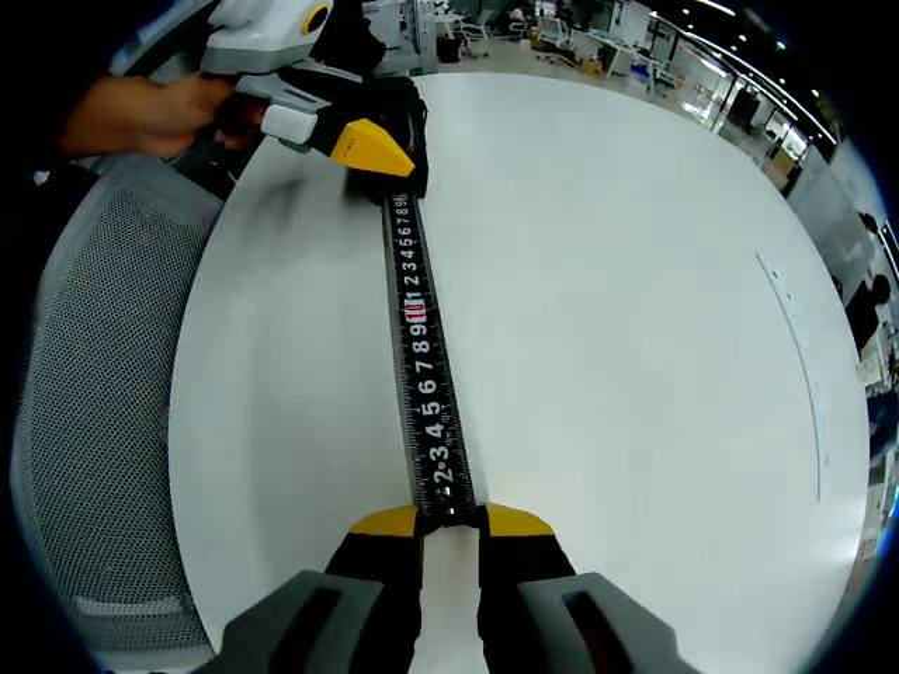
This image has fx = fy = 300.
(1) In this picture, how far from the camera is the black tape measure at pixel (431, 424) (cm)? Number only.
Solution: 11.4
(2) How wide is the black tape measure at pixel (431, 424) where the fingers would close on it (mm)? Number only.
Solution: 21
